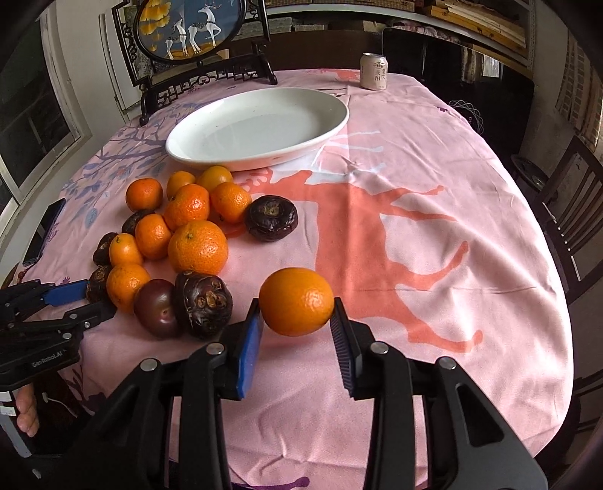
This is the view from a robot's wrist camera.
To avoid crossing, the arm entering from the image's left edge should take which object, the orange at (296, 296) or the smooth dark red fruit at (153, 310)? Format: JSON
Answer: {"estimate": "the smooth dark red fruit"}
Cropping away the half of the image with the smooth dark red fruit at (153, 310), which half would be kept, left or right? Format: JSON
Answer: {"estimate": "right"}
